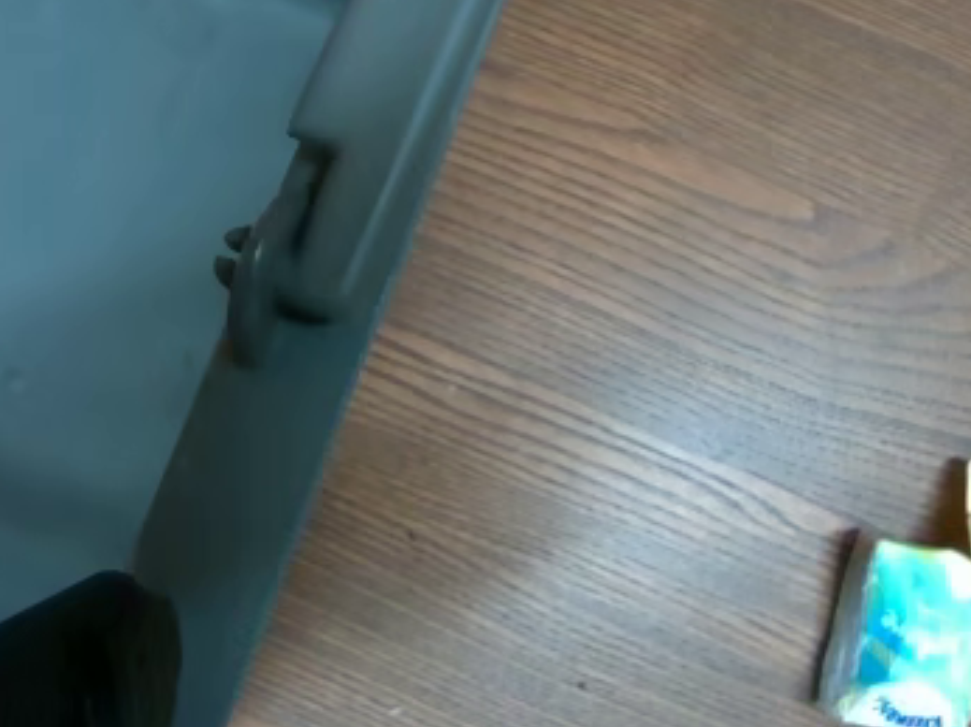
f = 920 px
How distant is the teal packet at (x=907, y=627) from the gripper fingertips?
Approximately 29.8 cm.
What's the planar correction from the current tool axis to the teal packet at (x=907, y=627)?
Right 12.1 cm; down 19.3 cm.
